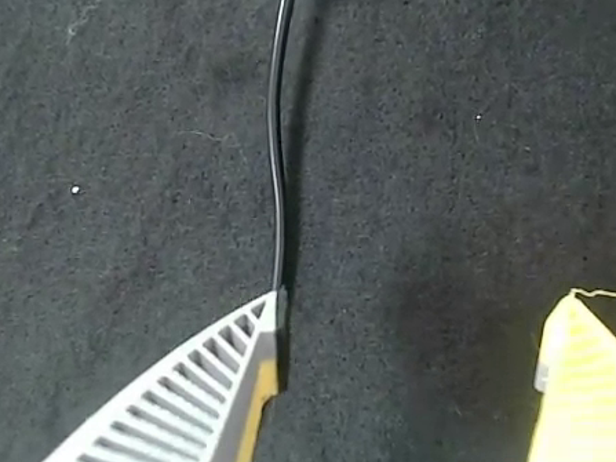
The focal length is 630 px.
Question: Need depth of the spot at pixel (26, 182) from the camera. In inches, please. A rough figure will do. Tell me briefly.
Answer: In this image, the depth of the spot at pixel (26, 182) is roughly 8 in.

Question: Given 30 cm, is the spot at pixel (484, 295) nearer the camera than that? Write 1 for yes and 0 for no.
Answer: 1

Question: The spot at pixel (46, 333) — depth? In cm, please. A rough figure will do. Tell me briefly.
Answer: The spot at pixel (46, 333) is at a depth of 19 cm.

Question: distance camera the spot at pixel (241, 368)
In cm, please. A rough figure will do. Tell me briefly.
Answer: The camera sees the spot at pixel (241, 368) at a depth of 10 cm.

